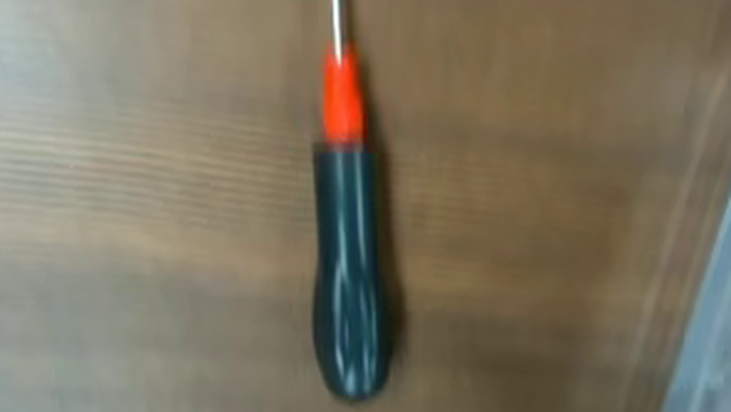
**I want to know how far the surface at (579, 124) is from the camera.**
24.0 cm

**How far away from the viewer does the surface at (616, 90) sit?**
23.9 cm

**Measure the surface at (245, 220) to the surface at (579, 124), straight line.**
10.3 cm

**Distance between the surface at (11, 292) and the surface at (640, 6) please**
20.3 cm

**Please give distance of the surface at (616, 90) from the surface at (421, 77).**
5.8 cm

